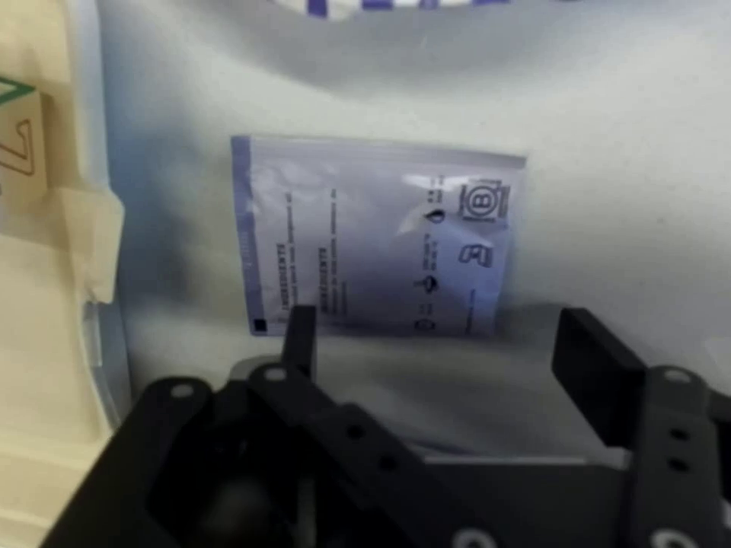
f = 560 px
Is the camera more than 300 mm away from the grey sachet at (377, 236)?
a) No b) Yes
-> a) No
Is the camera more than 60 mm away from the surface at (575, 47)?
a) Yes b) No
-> a) Yes
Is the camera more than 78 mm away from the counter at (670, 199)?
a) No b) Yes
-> b) Yes
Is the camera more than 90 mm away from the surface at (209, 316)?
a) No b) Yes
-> b) Yes
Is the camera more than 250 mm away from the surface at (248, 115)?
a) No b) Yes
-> a) No
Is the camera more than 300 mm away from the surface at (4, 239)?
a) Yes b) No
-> b) No
